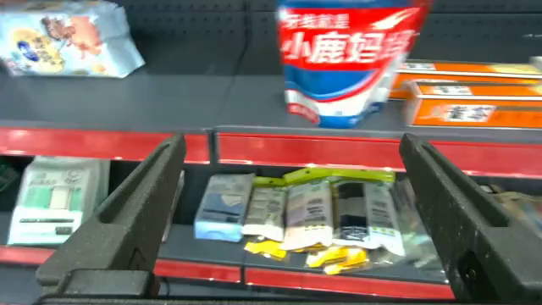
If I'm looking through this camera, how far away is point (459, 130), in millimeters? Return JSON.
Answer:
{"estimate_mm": 333}
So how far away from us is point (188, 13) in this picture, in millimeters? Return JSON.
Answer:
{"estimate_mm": 553}
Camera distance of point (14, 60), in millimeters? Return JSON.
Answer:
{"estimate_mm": 474}
